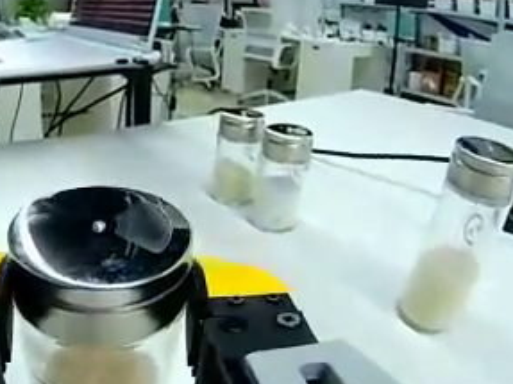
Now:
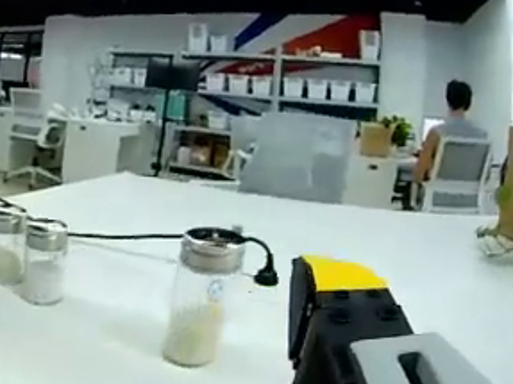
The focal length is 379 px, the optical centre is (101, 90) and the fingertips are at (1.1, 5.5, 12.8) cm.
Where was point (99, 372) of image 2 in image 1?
[322, 326]
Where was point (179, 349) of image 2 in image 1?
[418, 305]
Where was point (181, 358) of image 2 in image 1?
[417, 318]
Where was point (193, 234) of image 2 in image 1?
[466, 145]
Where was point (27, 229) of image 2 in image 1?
[265, 135]
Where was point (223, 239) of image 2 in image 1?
[498, 155]
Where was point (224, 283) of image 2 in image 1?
[484, 219]
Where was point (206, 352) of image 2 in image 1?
[445, 315]
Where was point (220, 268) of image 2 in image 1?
[492, 194]
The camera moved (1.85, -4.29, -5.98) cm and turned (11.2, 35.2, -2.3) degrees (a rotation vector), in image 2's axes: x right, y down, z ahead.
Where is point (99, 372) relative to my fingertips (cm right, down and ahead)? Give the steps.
Same point in image 1: (322, 326)
Lens distortion: too large to triangulate
Depth by eye ≈ 24.8 cm
Right of the camera ≈ -0.2 cm
Down from the camera ≈ 23.2 cm
From the fingertips = (right, down, depth) − fingertips = (-0.2, 23.2, 24.8) − (1.1, 5.5, 12.8) = (-1.3, 17.7, 12.0) cm
Between the fingers? no
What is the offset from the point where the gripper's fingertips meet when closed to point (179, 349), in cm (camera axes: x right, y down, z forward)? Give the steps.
Same point in image 1: (418, 305)
Lens distortion: too large to triangulate
Depth by eye ≈ 26.5 cm
Right of the camera ≈ 6.7 cm
Down from the camera ≈ 22.3 cm
From the fingertips = (right, down, depth) − fingertips = (6.7, 22.3, 26.5) − (1.1, 5.5, 12.8) = (5.6, 16.8, 13.7) cm
Between the fingers? no
